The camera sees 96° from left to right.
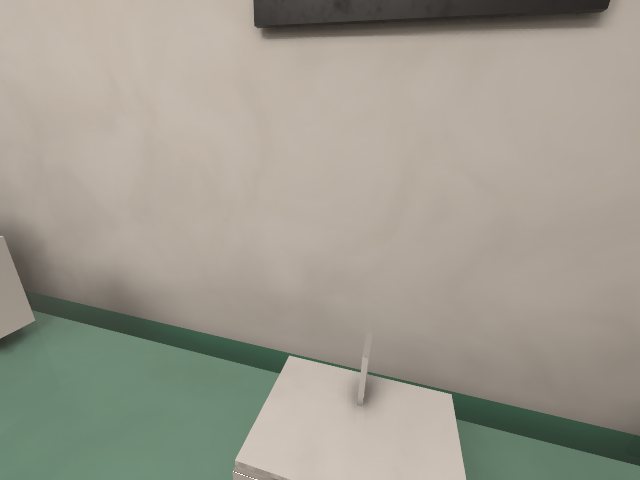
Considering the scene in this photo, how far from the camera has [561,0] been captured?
0.590m

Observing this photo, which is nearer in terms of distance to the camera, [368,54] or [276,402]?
[276,402]

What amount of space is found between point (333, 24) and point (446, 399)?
88.6 centimetres

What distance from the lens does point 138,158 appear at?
3.410 ft

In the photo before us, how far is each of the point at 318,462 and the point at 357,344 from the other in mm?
628

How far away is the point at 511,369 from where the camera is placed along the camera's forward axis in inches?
36.61

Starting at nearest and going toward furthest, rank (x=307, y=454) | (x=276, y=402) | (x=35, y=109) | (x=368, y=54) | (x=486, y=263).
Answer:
(x=307, y=454) < (x=276, y=402) < (x=368, y=54) < (x=486, y=263) < (x=35, y=109)

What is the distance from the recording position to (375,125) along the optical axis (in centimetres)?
79.4

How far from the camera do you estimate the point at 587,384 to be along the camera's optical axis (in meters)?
0.880

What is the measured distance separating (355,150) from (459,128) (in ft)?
0.890

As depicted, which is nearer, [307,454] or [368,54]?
[307,454]

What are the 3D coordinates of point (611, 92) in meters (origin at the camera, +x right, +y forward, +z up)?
(0.644, 0.643, 0.326)

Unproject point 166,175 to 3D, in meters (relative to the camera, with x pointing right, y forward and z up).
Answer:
(-0.544, 1.032, 0.229)

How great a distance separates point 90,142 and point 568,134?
58.58 inches

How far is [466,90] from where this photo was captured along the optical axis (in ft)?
2.338

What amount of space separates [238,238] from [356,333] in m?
0.542

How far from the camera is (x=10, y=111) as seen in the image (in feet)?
3.690

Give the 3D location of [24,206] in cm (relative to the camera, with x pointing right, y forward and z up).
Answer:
(-130.8, 128.8, 14.8)

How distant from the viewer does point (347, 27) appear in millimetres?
735

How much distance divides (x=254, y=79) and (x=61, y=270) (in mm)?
1308

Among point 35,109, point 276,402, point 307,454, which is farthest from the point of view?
point 35,109

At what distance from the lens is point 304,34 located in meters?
0.766

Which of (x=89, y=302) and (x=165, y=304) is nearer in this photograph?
(x=165, y=304)
